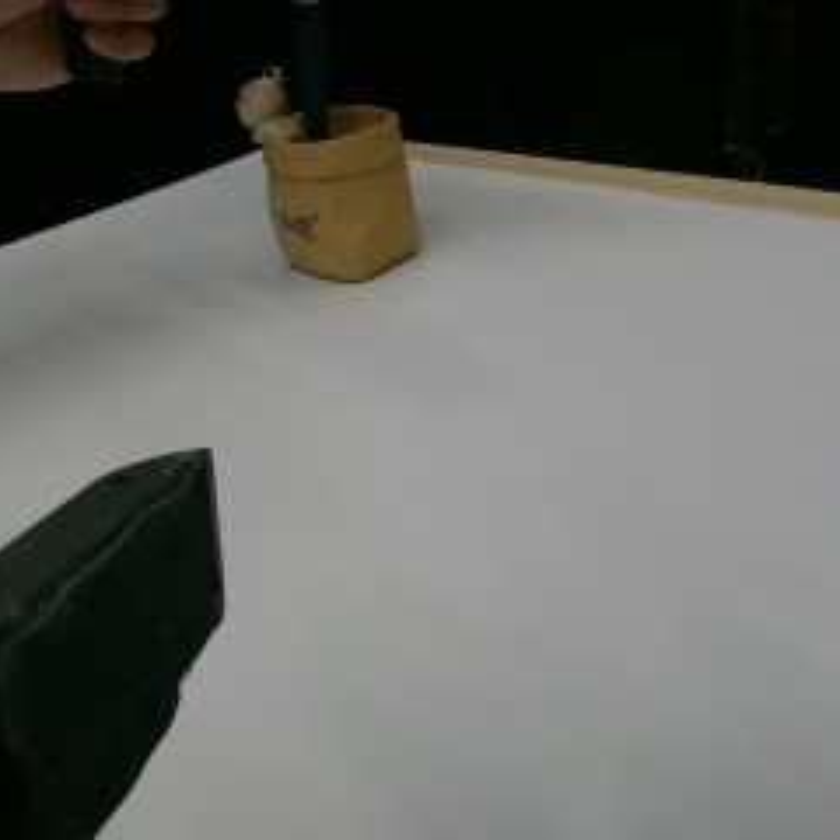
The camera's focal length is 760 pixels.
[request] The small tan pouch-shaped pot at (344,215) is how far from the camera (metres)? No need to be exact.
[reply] 0.40
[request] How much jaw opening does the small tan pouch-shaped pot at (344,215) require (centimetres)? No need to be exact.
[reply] 7
